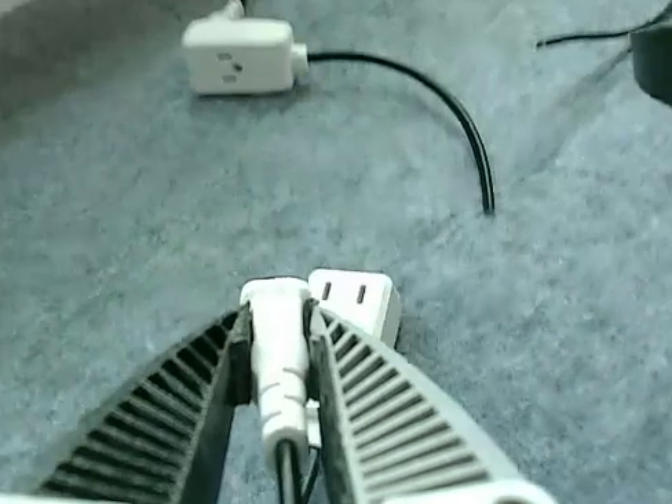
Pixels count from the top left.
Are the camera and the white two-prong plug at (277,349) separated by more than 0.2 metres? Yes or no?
no
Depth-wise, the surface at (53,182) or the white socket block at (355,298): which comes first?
The white socket block at (355,298) sits closer.
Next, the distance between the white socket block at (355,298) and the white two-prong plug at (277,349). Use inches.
3.4 inches or so.
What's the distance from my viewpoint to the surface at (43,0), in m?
Around 0.375 metres.
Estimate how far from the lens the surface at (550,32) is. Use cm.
It's roughly 30.9 centimetres from the lens.
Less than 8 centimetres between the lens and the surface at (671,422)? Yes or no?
no
